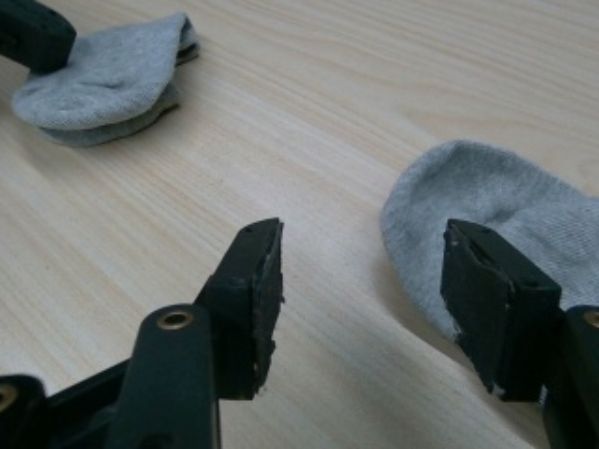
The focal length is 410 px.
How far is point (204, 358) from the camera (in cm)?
5.9
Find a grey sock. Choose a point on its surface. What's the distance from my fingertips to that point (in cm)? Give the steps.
Where the fingertips would meet: at (359, 248), depth ≈ 11.2 cm
Grey sock: at (100, 98), depth ≈ 16.8 cm
Forward = object depth − fingertip depth = 16.8 − 11.2 = 5.6 cm
Right of the fingertips ≈ -10.3 cm
Down from the fingertips ≈ -5.9 cm
Distance = √(forward² + right² + down²) = √(5.6² + (-10.3)² + (-5.9)²) = 13.1 cm
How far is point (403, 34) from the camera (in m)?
0.220
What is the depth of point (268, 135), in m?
0.181
